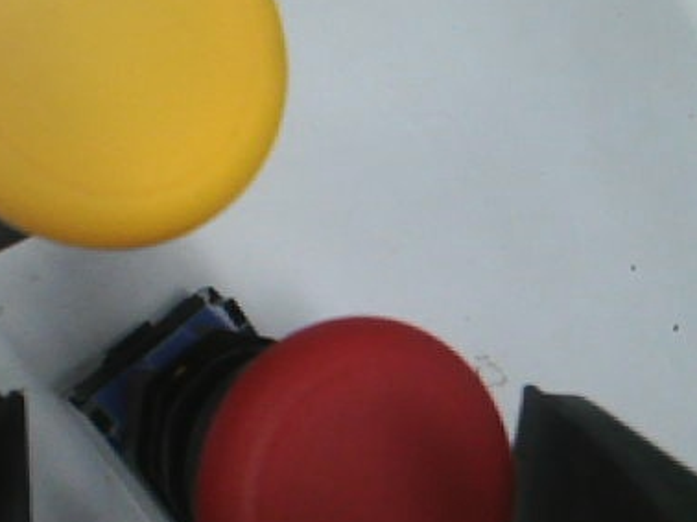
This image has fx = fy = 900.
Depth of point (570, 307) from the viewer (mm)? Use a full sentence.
Seen from the camera, point (570, 307) lies at a depth of 215 mm.

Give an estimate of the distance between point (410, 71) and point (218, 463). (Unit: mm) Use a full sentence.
From point (410, 71) to point (218, 463) it is 122 mm.

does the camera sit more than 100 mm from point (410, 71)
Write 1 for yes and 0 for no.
1

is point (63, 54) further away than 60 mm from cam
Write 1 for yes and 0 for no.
1

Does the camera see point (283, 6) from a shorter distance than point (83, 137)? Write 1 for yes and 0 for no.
0

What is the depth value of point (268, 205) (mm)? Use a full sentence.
Point (268, 205) lies at roughly 177 mm from the camera.

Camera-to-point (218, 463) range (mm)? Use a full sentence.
Point (218, 463) is at a depth of 93 mm.

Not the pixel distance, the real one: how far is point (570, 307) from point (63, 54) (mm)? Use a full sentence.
Going straight from point (570, 307) to point (63, 54) covers 156 mm.

